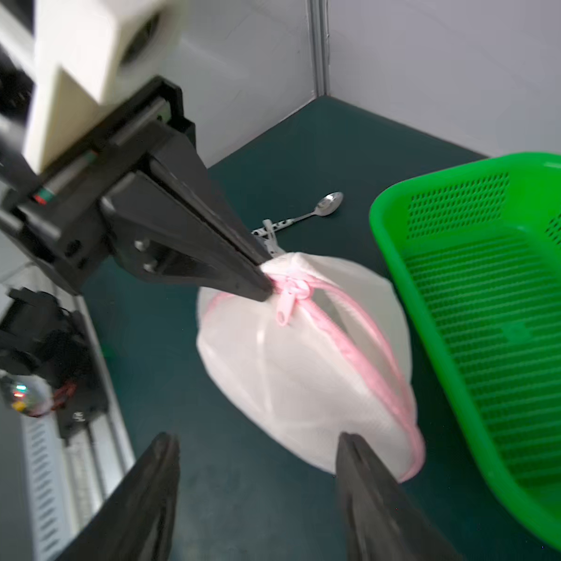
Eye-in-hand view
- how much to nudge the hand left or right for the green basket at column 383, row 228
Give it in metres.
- right: 0.158 metres
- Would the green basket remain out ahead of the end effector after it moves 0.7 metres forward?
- no
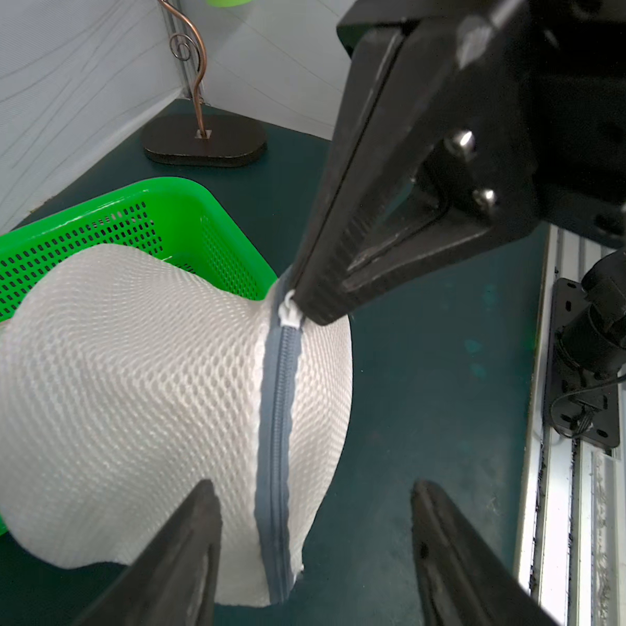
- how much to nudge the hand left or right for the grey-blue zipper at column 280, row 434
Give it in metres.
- left: 0.010 metres
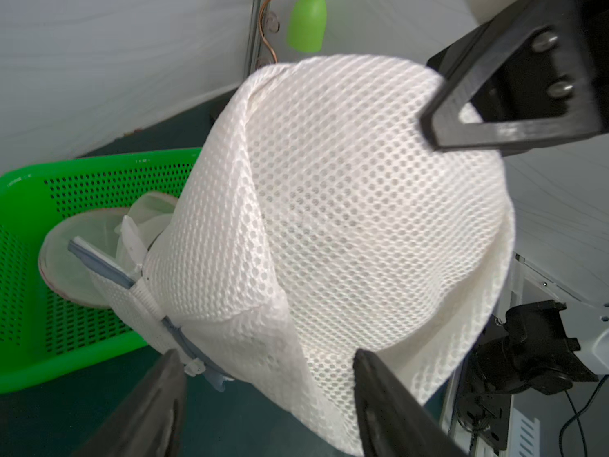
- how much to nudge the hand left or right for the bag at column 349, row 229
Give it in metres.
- right: 0.030 metres
